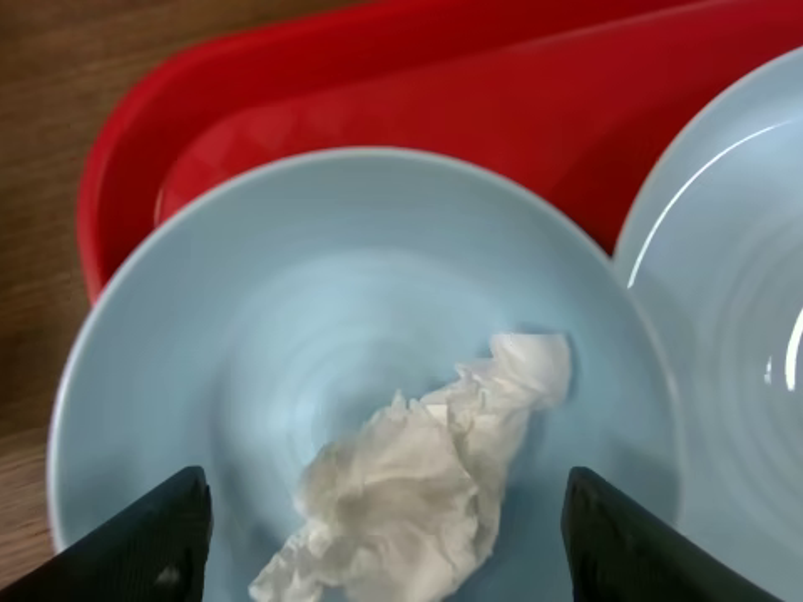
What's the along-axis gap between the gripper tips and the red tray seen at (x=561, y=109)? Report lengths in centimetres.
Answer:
10.3
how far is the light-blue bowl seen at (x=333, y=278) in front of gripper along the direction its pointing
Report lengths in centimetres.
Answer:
6.9
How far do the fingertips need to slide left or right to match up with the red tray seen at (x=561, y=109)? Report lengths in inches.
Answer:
right: 2.0
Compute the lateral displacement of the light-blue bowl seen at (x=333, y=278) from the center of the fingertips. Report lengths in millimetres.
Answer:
left: 16
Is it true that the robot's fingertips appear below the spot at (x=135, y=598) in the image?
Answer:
No.
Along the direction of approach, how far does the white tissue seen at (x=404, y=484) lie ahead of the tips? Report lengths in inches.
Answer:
0.8
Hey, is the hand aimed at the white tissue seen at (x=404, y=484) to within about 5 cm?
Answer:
Yes.
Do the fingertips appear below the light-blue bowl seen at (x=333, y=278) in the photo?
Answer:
Yes.
